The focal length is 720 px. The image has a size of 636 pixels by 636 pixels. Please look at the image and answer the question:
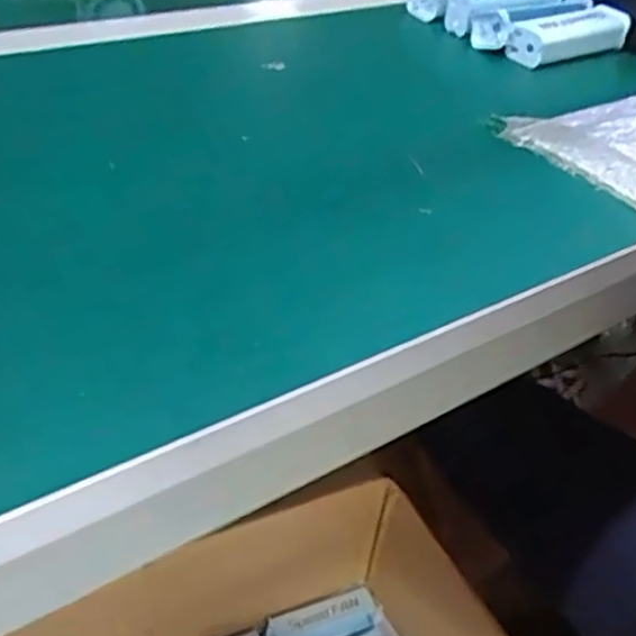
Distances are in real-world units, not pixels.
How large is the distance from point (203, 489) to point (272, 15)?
1.420ft

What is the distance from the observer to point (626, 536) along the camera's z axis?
0.490m

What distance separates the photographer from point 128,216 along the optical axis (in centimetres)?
48.0

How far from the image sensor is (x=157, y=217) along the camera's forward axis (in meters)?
0.488

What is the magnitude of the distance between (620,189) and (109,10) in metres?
0.479

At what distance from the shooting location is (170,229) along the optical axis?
49.2 cm

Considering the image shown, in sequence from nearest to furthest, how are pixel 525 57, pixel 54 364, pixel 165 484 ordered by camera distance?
pixel 165 484, pixel 54 364, pixel 525 57

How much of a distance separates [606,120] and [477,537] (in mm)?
612

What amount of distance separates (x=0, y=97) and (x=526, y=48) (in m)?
0.364

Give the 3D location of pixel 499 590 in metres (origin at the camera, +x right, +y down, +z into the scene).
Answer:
(0.232, 0.348, 0.936)

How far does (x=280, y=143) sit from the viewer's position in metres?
0.519

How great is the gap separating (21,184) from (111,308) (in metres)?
0.094

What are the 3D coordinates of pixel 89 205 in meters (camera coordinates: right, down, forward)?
(-0.148, -0.073, 0.466)

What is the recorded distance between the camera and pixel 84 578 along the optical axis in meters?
0.248

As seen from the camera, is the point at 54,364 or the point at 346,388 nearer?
the point at 346,388

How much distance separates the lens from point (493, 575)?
3.032 ft

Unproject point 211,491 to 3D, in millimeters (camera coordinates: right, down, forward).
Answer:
(-38, 62, 262)

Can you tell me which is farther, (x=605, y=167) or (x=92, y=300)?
(x=92, y=300)

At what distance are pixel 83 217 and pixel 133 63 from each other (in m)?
0.116

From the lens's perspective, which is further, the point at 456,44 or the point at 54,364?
the point at 456,44

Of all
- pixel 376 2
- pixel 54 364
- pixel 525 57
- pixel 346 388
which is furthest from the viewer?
pixel 376 2

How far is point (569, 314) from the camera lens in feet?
1.130

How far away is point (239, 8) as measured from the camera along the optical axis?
562mm
